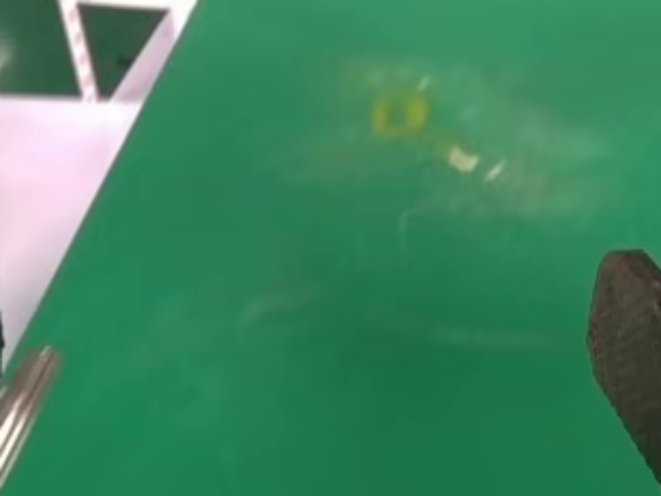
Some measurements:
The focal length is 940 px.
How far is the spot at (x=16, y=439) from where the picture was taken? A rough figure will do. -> ~371 millimeters
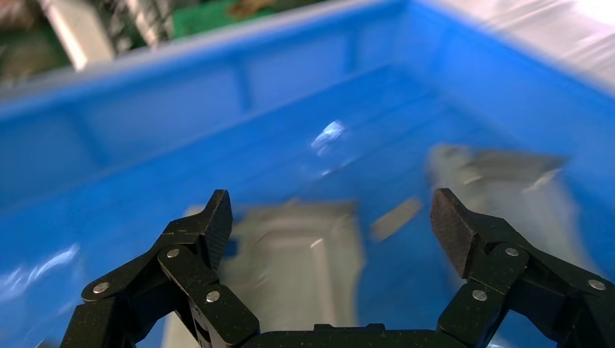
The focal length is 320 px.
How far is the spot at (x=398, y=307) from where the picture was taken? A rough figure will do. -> ~225 millimeters
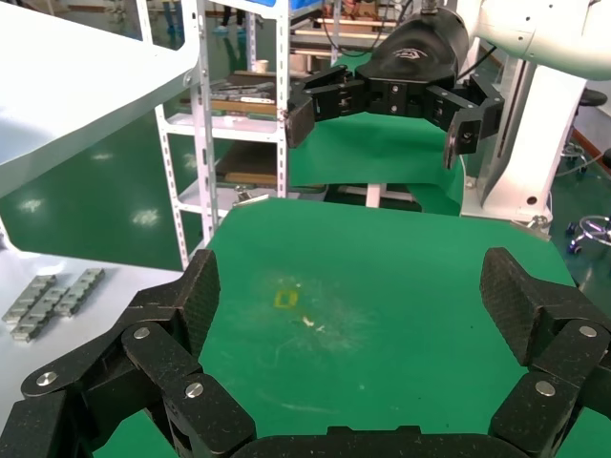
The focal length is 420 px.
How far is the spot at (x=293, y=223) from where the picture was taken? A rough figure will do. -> ~699 millimeters
